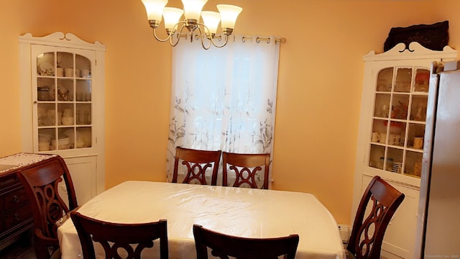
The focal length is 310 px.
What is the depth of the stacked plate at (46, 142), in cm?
305.5
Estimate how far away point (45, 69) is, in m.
2.992
